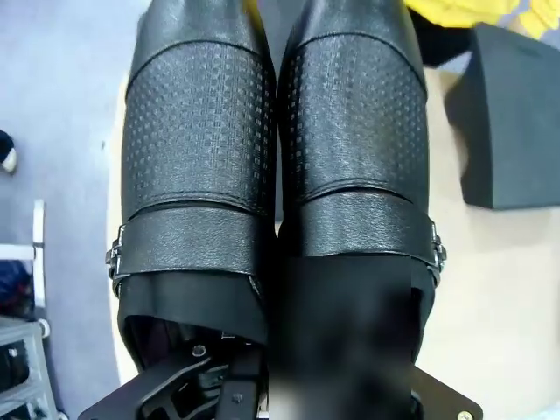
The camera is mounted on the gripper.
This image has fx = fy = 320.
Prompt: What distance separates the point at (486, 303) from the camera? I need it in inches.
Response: 14.7in

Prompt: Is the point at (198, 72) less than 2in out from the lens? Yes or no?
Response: No

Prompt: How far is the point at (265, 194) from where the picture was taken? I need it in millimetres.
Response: 123mm

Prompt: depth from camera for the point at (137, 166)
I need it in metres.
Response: 0.115m

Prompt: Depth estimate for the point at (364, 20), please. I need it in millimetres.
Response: 118mm

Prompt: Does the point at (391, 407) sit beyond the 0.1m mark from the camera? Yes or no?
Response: No

